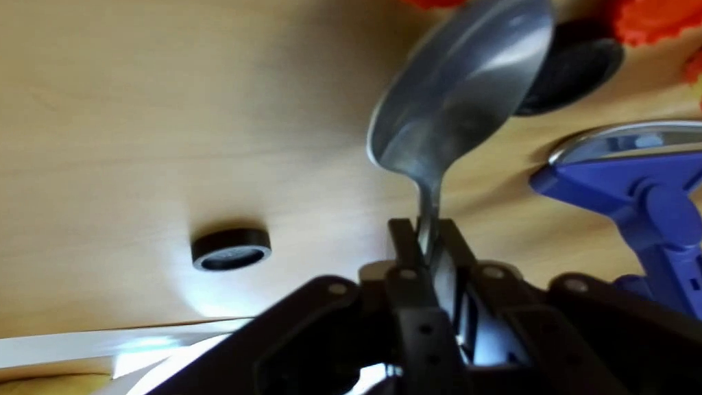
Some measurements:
The black chip at (578,70) — depth, in centimetres?
Answer: Close to 12.6 cm.
How far does the silver spoon at (462,77) lie from the point of view of this shot, in centimetres?
Answer: I'd estimate 10.9 cm.
How much distance separates the camera from the spot at pixel (378,29), in centimetres?
Answer: Roughly 10.7 cm from the viewpoint.
When you look at this photo, can you tell me which of the two, the spot at pixel (118,365) or the spot at pixel (541,165), is positioned farther away from the camera that took it?
Answer: I think the spot at pixel (118,365).
Compute the norm of the vector from the silver spoon at (462,77) to the black chip at (578,70). Use centimetres.
Answer: Approximately 3.7 cm.
What is the direct line distance between the spot at pixel (118,365) and the spot at pixel (376,177), in centimetres?
Answer: Around 31.9 cm.
Looking at this photo, would you say the spot at pixel (439,343) is nearer to the camera than the spot at pixel (551,177)? Return a boolean.
Answer: True
